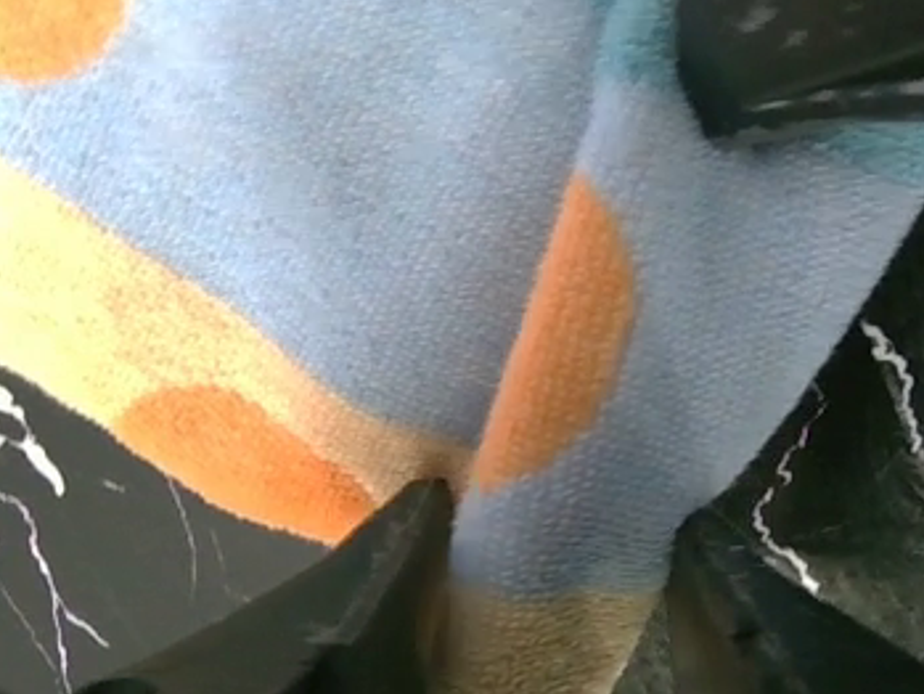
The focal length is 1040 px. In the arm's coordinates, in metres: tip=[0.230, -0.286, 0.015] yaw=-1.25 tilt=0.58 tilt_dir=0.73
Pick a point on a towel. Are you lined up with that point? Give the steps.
Towel: pixel (221, 78)
Going straight down, the gripper lands at: (554, 519)
Error right in the picture ≈ -0.043 m
Error up in the picture ≈ 0.061 m
Picture right, in the arm's axes = (cos(yaw), sin(yaw)) = (cos(-1.25), sin(-1.25)) = (0.315, -0.949)
Picture up, in the arm's axes = (-sin(yaw), cos(yaw)) = (0.949, 0.315)
Move = error right · picture right + error up · picture up = -0.043 · (0.315, -0.949) + 0.061 · (0.949, 0.315) = (0.044, 0.060) m
Target = tip + move = (0.230, -0.286) + (0.044, 0.060) = (0.274, -0.226) m
Length of the move = √(0.044² + 0.060²) = 0.074 m
Lined up (within 0.02 m)? 0.074 ≥ 0.02, so no
